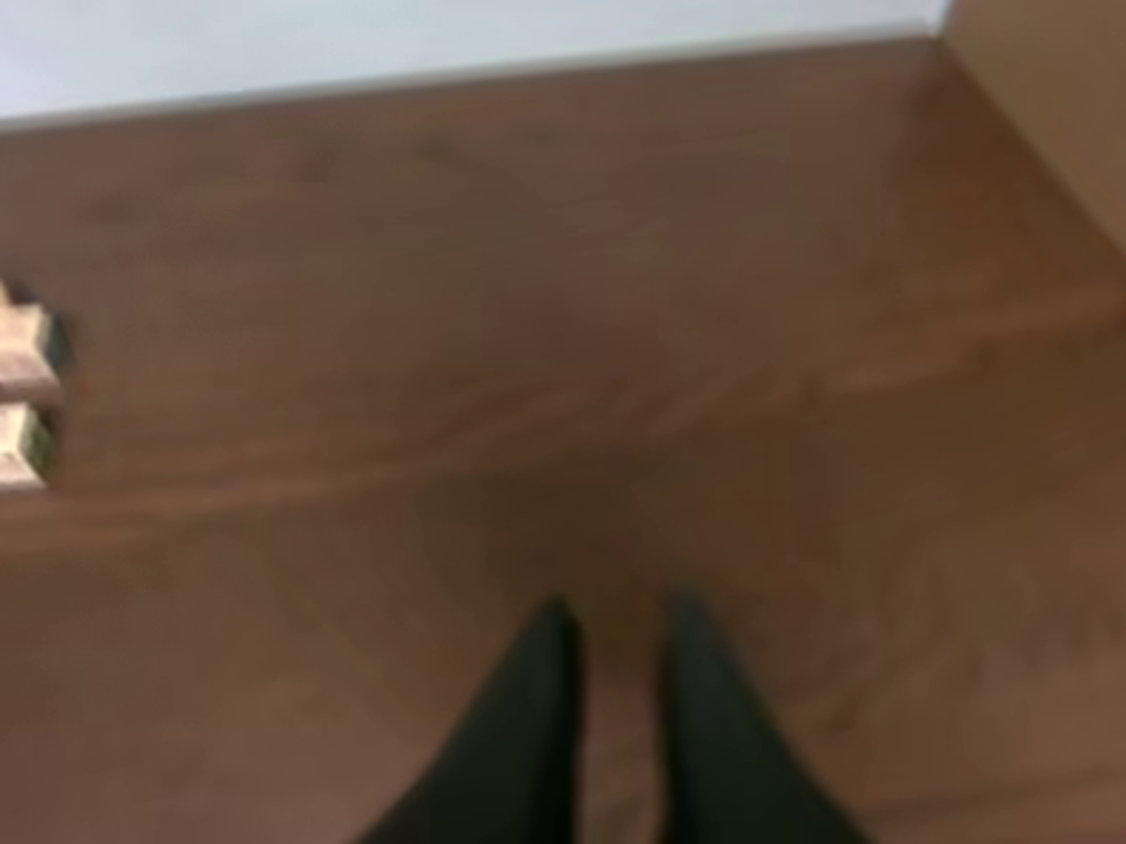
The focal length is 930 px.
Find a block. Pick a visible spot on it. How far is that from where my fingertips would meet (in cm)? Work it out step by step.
Where the fingertips would meet: pixel (596, 666), depth ≈ 9.5 cm
Block: pixel (1, 434), depth ≈ 45.4 cm
Forward = object depth - fingertip depth = 45.4 - 9.5 = 35.9 cm
Right of the fingertips ≈ -29.5 cm
Down from the fingertips ≈ 1.9 cm
Distance = √(forward² + right² + down²) = √(35.9² + (-29.5)² + 1.9²) = 46.5 cm
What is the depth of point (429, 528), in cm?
47.5
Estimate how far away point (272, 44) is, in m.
0.65
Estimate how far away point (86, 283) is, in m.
0.56
